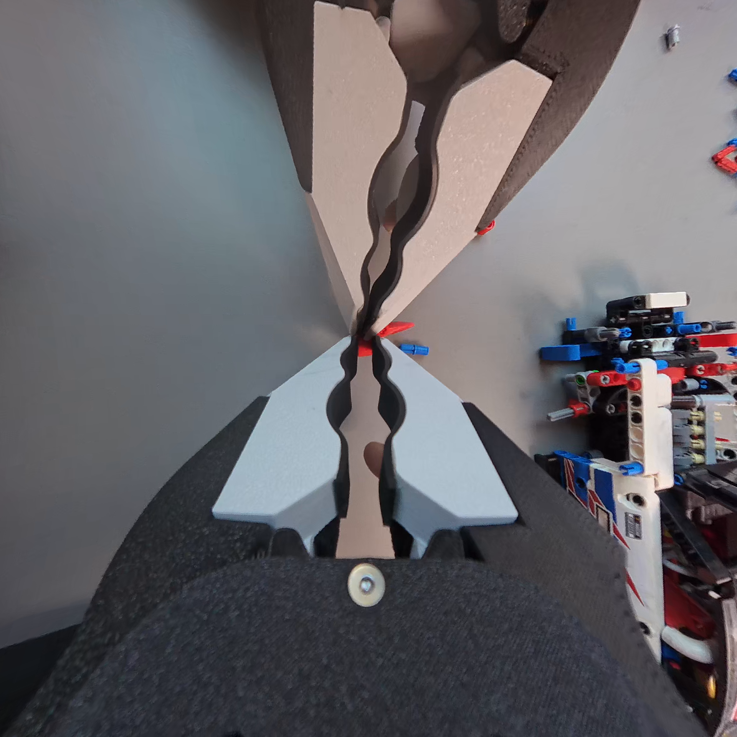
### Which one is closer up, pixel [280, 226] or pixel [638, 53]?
Pixel [280, 226]

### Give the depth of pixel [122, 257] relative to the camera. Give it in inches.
5.6 in

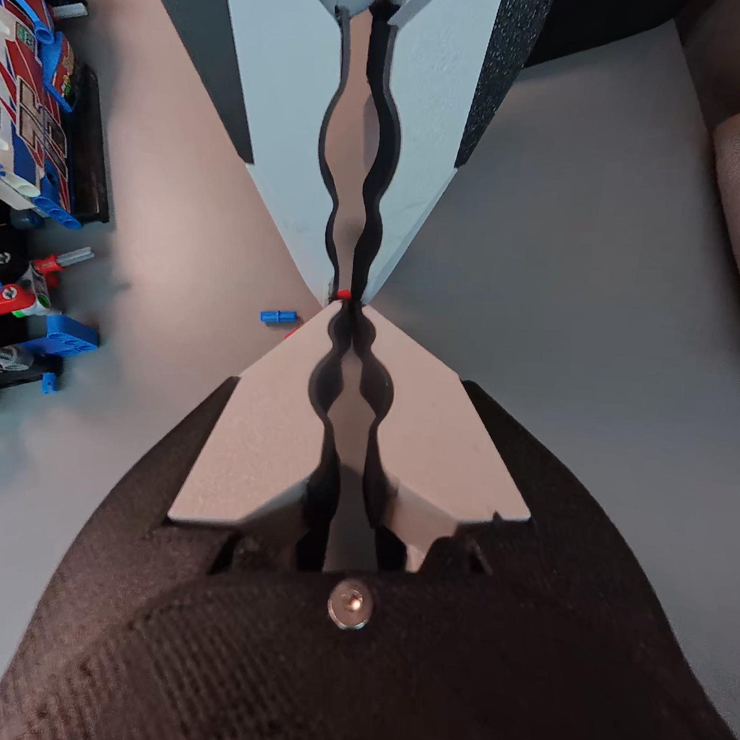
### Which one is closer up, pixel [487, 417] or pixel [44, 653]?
Pixel [44, 653]

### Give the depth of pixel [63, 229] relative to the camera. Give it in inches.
6.8 in

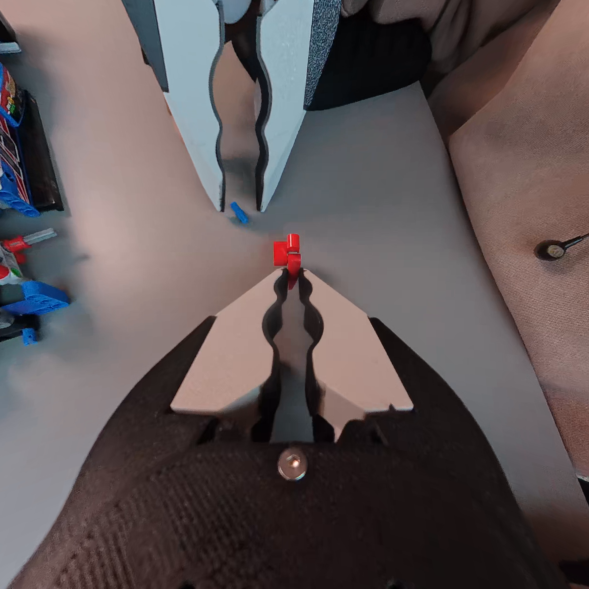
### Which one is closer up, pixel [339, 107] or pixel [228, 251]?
Pixel [228, 251]

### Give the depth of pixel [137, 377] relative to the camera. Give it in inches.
5.4 in

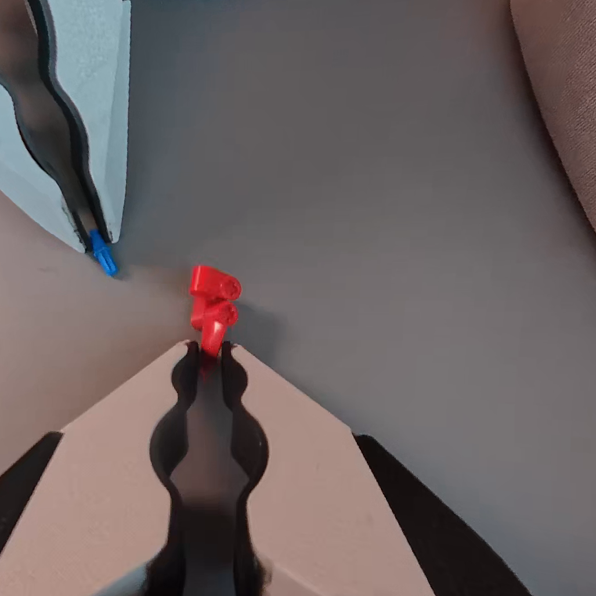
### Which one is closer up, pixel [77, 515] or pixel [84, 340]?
Pixel [77, 515]

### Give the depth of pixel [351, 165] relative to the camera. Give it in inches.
7.7 in

